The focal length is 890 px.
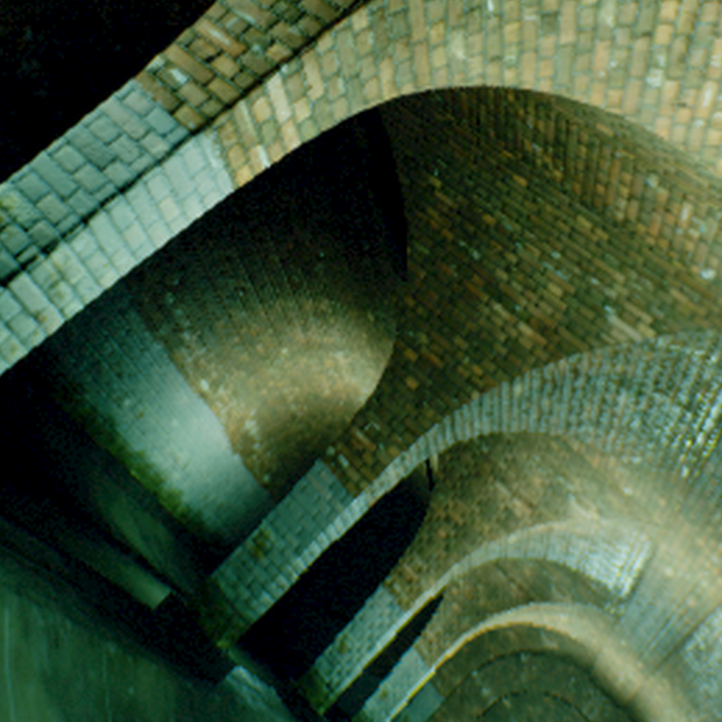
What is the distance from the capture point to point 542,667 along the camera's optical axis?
843 inches

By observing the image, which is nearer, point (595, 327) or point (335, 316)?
point (595, 327)

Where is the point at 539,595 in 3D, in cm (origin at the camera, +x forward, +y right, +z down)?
(1654, 302, 376)

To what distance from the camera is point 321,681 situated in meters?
12.4

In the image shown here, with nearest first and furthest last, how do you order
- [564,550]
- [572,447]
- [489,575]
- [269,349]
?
[572,447]
[564,550]
[269,349]
[489,575]

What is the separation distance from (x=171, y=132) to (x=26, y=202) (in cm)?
64

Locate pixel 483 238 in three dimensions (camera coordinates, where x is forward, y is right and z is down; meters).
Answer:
(7.74, 1.07, -1.11)

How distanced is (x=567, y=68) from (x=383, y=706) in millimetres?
14534

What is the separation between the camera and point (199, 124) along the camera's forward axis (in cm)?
352

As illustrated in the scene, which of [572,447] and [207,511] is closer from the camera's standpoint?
[572,447]

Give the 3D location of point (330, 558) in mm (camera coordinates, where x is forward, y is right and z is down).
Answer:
(23334, -773, 4528)

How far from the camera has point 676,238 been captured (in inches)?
246

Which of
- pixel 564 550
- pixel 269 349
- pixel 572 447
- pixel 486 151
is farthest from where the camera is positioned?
pixel 269 349

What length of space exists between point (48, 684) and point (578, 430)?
18.9 ft

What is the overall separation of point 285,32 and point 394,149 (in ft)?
14.7

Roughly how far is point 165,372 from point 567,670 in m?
12.0

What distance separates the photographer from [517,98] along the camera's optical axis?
20.9 ft

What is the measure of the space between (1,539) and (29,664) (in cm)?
80

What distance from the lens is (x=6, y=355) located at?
362 cm

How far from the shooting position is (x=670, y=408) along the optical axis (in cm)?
808

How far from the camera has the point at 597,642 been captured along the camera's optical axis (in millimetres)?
18040

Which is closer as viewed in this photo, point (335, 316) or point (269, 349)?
point (335, 316)

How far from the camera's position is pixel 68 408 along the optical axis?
13.1 meters
